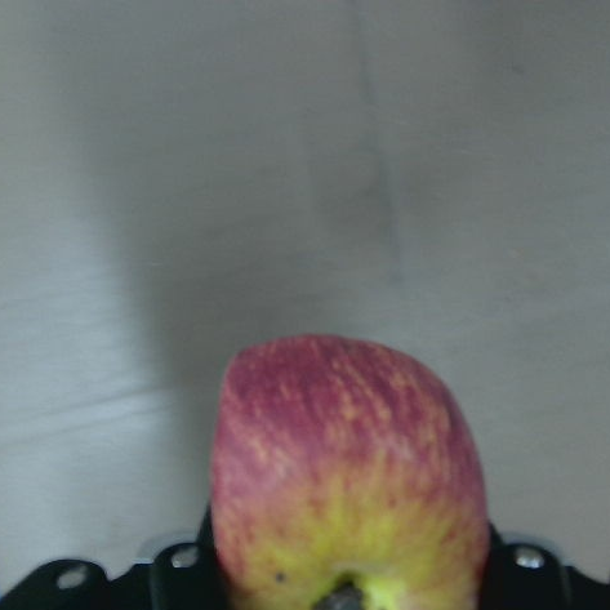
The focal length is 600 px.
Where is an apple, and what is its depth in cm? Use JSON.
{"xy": [348, 512], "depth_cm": 10.3}
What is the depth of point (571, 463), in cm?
29.7
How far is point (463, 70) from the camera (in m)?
0.252
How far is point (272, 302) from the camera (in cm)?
27.7
